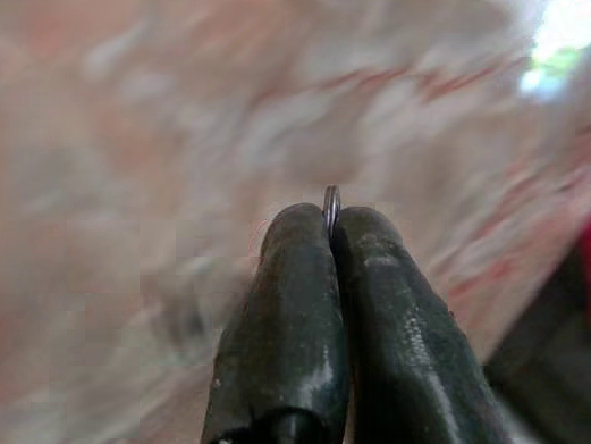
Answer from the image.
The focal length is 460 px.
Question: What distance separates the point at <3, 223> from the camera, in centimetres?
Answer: The point at <3, 223> sits about 17.5 cm away.

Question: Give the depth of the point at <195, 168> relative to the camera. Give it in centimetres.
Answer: It's roughly 21.5 cm from the lens.

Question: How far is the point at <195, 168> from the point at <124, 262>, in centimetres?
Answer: Around 5.9 cm.

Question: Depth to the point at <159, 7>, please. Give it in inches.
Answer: 6.3 in from the camera.

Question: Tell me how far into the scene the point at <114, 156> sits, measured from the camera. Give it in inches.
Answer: I'd estimate 7.3 in.

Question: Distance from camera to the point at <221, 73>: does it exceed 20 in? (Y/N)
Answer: N

